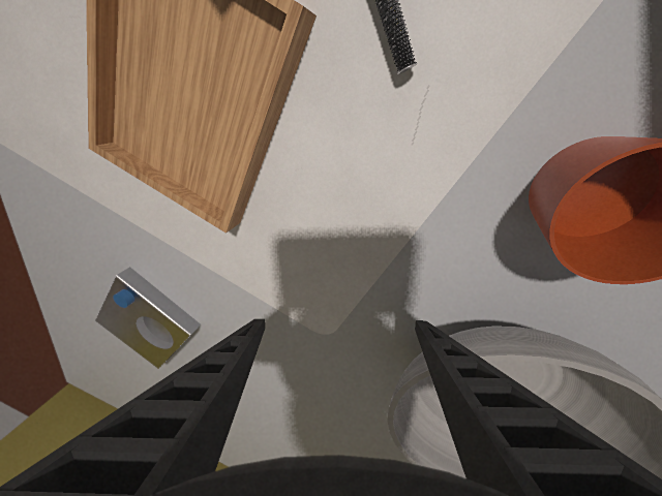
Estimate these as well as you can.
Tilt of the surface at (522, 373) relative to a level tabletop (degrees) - 0 deg
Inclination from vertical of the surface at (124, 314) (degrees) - 90 deg
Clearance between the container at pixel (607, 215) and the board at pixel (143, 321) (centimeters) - 23.6 centimetres
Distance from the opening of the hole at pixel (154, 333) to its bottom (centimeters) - 0.7 centimetres
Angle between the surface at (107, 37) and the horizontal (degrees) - 90 deg
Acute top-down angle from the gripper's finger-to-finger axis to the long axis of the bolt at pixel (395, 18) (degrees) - 66 deg
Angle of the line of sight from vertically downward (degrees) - 33 deg
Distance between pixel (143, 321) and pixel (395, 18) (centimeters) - 27.8 centimetres
